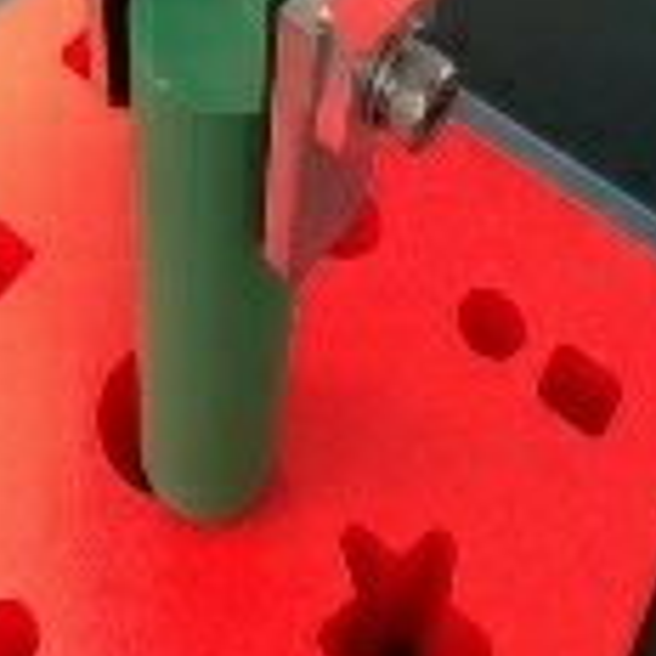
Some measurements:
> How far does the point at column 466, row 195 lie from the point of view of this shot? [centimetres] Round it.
26 centimetres
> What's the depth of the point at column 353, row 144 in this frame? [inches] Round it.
5 inches
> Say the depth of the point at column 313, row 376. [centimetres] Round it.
23 centimetres
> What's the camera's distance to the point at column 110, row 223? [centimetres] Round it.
24 centimetres
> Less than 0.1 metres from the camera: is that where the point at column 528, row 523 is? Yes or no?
no
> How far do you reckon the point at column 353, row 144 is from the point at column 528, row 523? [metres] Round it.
0.12 metres
